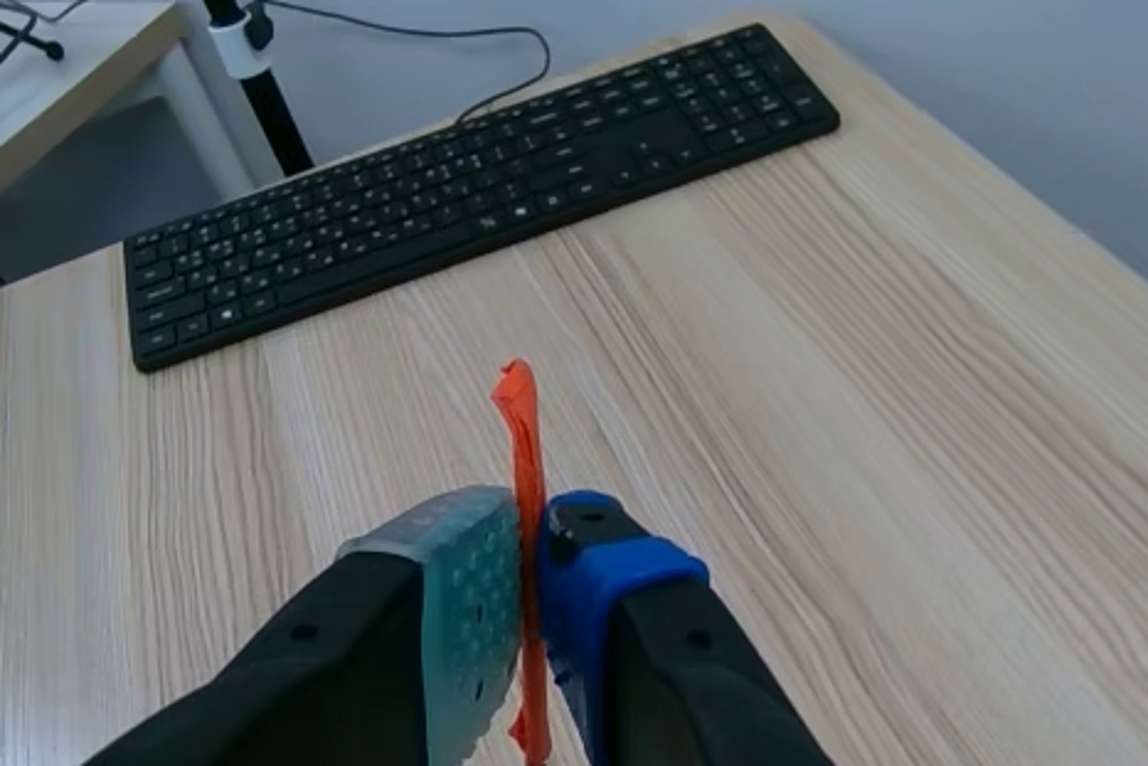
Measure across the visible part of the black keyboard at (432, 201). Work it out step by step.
Actual span ≈ 42.1 cm
Edges: (127, 309), (803, 70)
Span in the image = √((803 - 127)² + (309 - 70)²) = 717 px
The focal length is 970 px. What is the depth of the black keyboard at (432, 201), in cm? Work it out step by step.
Distance = focal length · actual span / span in the image = 970 · 42.1 / 717 = 57.0 cm
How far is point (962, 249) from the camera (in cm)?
48.1
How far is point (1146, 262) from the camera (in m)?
0.69
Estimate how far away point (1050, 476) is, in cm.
38.8
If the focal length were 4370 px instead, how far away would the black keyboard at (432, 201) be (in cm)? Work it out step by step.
Distance = focal length · actual span / span in the image = 4370 · 42.1 / 717 = 256.6 cm
